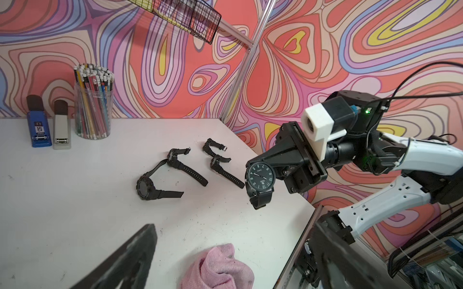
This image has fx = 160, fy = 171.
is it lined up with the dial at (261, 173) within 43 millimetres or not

No

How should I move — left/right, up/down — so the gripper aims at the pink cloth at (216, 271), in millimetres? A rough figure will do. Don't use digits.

Left thirty-one millimetres; down two hundred sixty millimetres

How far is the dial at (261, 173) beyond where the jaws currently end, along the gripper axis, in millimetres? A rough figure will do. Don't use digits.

One hundred twenty-seven millimetres

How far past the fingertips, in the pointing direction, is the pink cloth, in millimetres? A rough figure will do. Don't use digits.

One hundred ten millimetres

